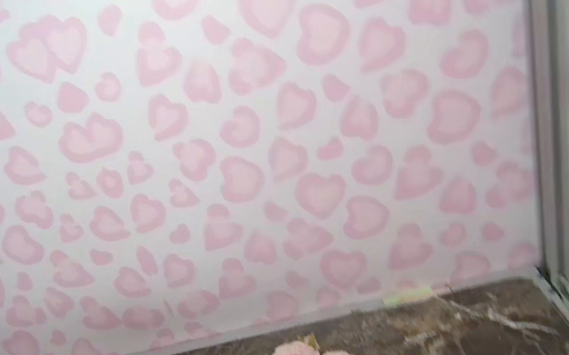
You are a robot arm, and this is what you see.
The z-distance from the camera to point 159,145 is 0.633 m.
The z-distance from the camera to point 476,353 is 0.605 m.
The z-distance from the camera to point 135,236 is 0.692 m.
